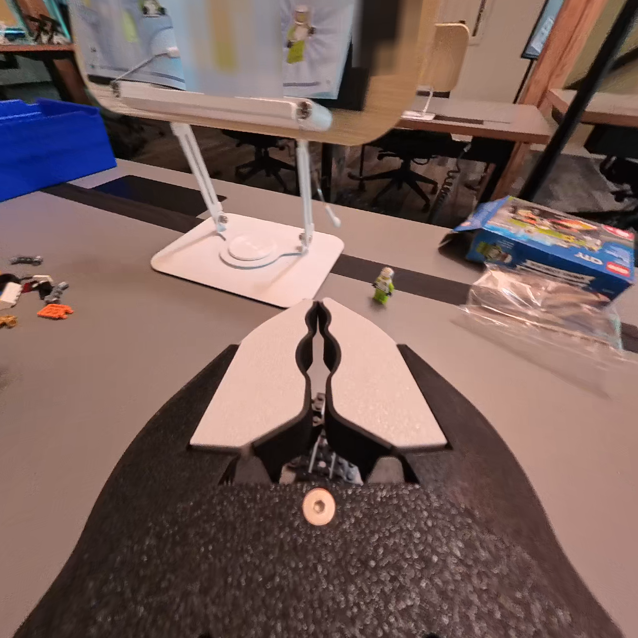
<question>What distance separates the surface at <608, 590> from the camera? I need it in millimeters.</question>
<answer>148 mm</answer>
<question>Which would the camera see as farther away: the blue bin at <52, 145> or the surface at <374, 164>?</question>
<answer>the surface at <374, 164></answer>
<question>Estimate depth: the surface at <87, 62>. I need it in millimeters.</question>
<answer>257 mm</answer>
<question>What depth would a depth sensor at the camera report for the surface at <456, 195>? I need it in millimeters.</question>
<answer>2291 mm</answer>
